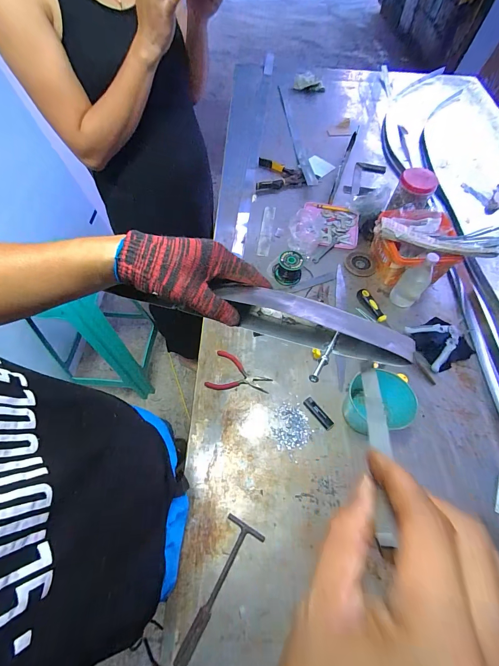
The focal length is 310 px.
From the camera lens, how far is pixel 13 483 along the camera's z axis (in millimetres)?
224

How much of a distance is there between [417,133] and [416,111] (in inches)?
6.59

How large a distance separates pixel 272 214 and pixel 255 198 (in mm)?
94

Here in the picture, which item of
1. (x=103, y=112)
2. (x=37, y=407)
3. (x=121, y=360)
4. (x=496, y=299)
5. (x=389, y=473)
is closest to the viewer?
(x=389, y=473)

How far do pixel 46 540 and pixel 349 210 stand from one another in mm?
1111

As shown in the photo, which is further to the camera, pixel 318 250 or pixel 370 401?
pixel 318 250

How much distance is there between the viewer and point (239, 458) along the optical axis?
2.187 feet

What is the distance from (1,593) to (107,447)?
149 mm

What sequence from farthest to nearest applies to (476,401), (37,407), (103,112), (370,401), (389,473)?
(476,401) → (103,112) → (37,407) → (370,401) → (389,473)

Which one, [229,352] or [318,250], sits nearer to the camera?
[229,352]

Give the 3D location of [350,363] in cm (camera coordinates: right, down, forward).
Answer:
(24.9, 7.6, 76.4)

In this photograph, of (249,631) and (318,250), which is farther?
(318,250)

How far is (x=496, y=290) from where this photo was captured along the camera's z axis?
0.898m

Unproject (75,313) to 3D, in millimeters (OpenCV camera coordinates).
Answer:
(-577, -63, 1027)

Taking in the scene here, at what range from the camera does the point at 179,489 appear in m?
0.515

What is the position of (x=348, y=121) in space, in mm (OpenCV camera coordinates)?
(423, -905, 1329)

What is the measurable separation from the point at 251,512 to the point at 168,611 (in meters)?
0.210

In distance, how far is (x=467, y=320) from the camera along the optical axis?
2.760 feet

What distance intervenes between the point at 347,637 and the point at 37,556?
218 millimetres

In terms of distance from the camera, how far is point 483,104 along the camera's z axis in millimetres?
1437

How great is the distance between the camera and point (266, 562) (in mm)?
579

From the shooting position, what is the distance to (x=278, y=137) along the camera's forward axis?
1.393 meters

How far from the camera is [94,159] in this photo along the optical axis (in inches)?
25.77
